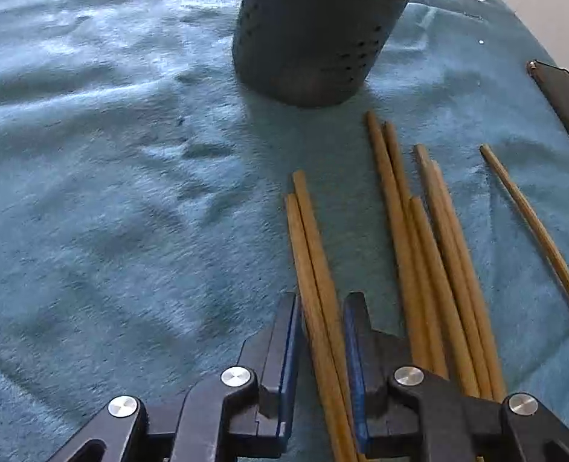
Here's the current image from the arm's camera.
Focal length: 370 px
How far does the camera sit from the spot at pixel (150, 62)?
A. 0.168 m
B. 0.108 m
=> A
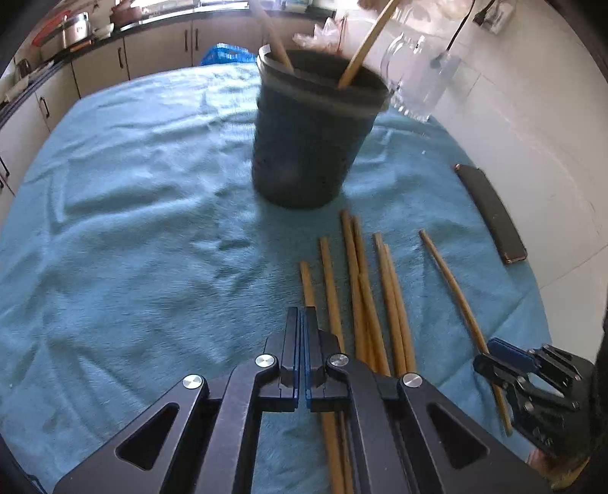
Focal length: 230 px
How far does the camera sit from the spot at pixel (404, 223)?
A. 0.133 m
B. 0.194 m
C. 0.062 m
D. 0.091 m
=> B
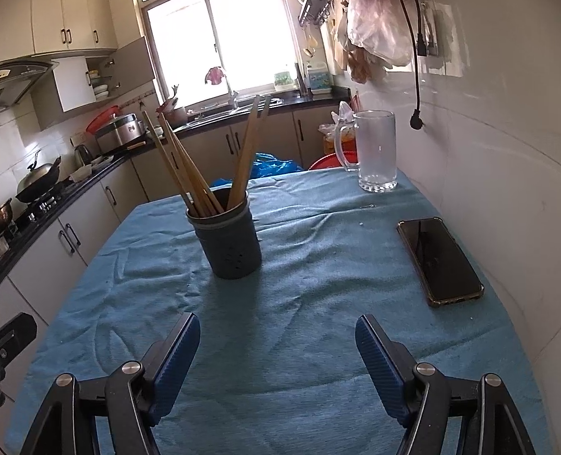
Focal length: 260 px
How far does the camera sit from the spot at pixel (444, 216)?
A. 0.563 m
B. 1.142 m
=> A
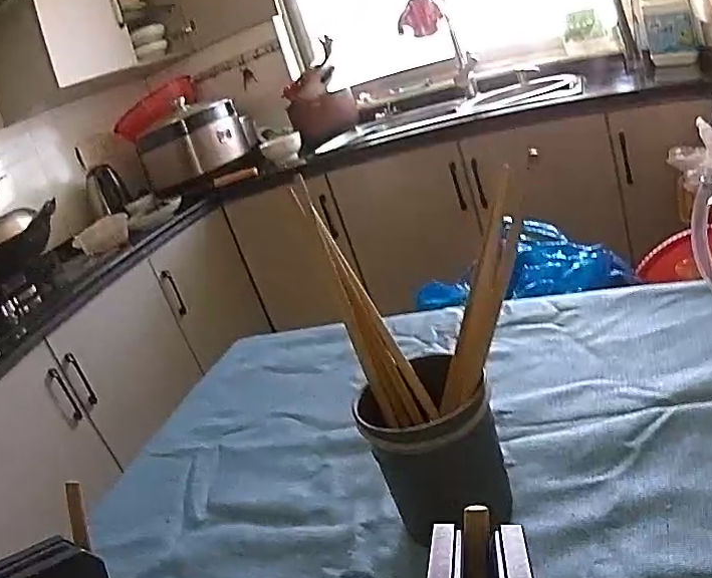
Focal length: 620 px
How far does the camera sit from the spot at pixel (630, 35)?
A. 0.846 m
B. 1.596 m
=> B
